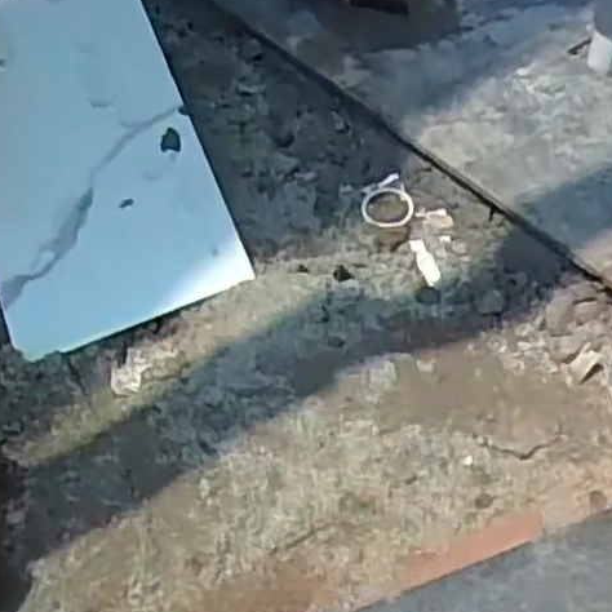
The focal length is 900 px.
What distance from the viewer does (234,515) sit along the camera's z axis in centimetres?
55.6

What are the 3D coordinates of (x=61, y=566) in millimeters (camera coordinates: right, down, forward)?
(-146, 156, 550)

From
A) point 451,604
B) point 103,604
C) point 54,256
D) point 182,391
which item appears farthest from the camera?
point 54,256

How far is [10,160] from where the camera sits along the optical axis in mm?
681

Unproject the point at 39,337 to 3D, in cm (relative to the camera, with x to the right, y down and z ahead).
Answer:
(-18.3, 2.2, 63.9)

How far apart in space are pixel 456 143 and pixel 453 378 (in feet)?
0.70

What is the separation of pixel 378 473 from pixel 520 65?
0.41 meters

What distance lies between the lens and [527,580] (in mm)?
438

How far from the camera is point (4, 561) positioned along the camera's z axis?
1.851ft

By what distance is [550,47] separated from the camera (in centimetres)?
80.2

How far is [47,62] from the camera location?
0.70m

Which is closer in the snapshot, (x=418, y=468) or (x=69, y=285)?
(x=418, y=468)

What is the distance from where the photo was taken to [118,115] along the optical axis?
687mm

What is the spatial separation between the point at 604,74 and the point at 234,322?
0.41m

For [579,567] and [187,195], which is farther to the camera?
[187,195]

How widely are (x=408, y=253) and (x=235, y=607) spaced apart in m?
0.30

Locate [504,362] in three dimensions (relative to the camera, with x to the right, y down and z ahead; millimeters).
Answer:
(140, 40, 624)

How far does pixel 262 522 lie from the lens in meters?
0.55

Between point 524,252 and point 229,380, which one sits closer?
point 229,380

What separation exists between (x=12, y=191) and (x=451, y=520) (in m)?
0.39

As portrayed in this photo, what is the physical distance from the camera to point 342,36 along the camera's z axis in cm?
81.5

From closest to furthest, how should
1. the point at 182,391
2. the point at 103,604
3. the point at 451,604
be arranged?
the point at 451,604, the point at 103,604, the point at 182,391

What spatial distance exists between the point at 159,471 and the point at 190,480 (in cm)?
2.2
